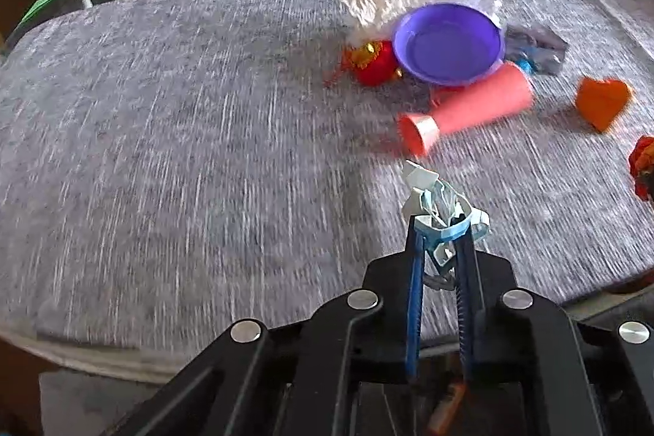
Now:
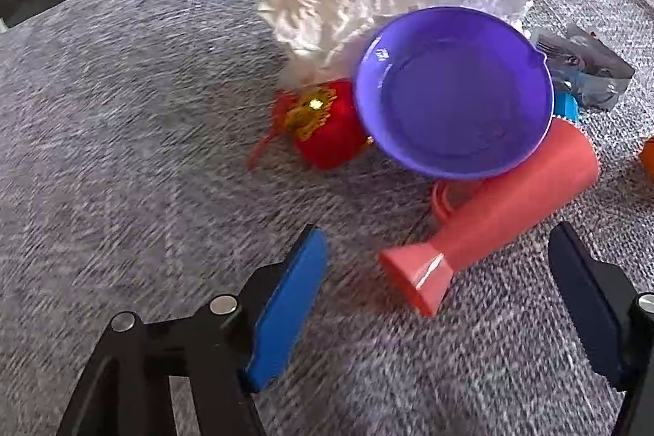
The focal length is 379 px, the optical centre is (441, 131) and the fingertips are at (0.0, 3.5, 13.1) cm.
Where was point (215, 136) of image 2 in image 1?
[303, 70]
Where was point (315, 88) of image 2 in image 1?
[369, 43]
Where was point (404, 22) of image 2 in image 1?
[423, 11]
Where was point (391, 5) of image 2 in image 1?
[415, 1]
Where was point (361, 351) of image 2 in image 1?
[382, 173]
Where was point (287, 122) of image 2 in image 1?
[353, 59]
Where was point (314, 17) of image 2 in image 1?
[372, 4]
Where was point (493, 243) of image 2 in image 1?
[464, 123]
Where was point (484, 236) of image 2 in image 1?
[458, 117]
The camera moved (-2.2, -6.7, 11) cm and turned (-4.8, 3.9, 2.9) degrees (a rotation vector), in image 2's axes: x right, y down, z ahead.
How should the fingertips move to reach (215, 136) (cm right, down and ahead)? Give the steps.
In image 1: (303, 70)
Lens distortion: too large to triangulate
Depth by eye ≈ 15.5 cm
Right of the camera ≈ -10.6 cm
Down from the camera ≈ 0.2 cm
From the fingertips = (right, down, depth) − fingertips = (-10.6, 0.2, 15.5) − (0.0, 3.5, 13.1) = (-10.6, -3.3, 2.4) cm
Between the fingers? no
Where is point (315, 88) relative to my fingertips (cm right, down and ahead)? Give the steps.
In image 1: (369, 43)
Lens distortion: too large to triangulate
Depth by eye ≈ 14.6 cm
Right of the camera ≈ -5.1 cm
Down from the camera ≈ -1.7 cm
From the fingertips = (right, down, depth) − fingertips = (-5.1, -1.7, 14.6) − (0.0, 3.5, 13.1) = (-5.1, -5.2, 1.5) cm
Between the fingers? no
